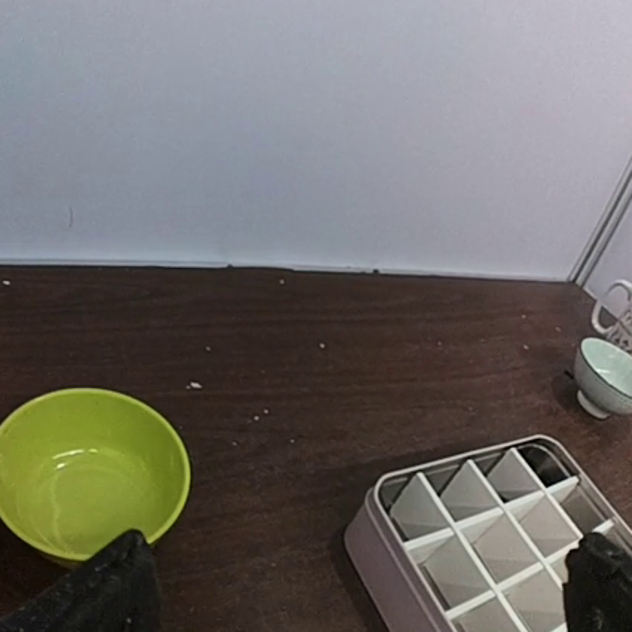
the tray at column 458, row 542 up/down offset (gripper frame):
Down 15.0 cm
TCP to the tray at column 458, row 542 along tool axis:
12.6 cm
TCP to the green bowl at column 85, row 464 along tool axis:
13.9 cm
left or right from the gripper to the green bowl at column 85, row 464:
Left
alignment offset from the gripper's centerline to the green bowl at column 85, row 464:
Left 17.1 cm, then down 11.2 cm
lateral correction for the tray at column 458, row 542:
Right
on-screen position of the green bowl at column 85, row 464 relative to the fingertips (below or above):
Above
